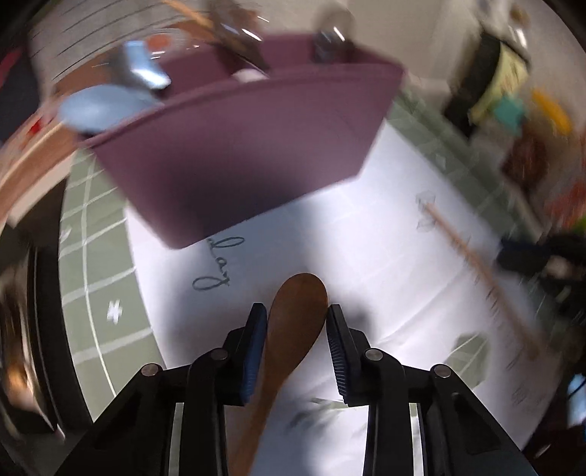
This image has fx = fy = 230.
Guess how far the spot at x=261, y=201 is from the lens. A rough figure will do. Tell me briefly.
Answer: The depth at the spot at x=261, y=201 is 16 cm.
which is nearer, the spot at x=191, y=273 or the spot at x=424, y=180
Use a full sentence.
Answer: Of the spot at x=424, y=180 and the spot at x=191, y=273, the one nearer the lens is the spot at x=191, y=273.
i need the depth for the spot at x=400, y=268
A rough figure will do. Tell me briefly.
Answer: The depth at the spot at x=400, y=268 is 16 cm.
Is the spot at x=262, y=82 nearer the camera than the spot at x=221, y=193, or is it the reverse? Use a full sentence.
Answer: For the spot at x=262, y=82 versus the spot at x=221, y=193, closer to the camera is the spot at x=262, y=82.
